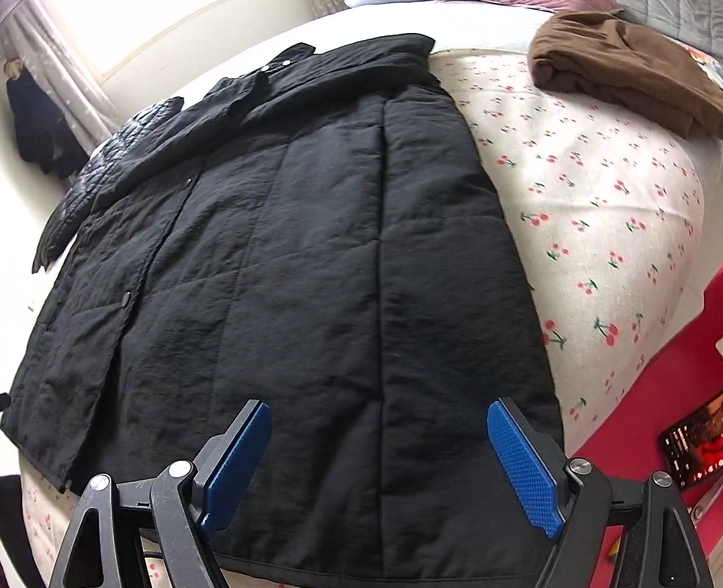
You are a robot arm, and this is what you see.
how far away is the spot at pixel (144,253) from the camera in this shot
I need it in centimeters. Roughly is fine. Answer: I'd estimate 26 centimeters.
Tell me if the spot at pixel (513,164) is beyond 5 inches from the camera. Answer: yes
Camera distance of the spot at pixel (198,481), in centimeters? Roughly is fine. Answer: That's 6 centimeters.
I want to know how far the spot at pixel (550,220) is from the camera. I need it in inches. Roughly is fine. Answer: That's 7 inches.
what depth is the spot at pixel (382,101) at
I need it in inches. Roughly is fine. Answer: The depth is 11 inches.
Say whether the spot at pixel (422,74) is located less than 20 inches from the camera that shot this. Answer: yes
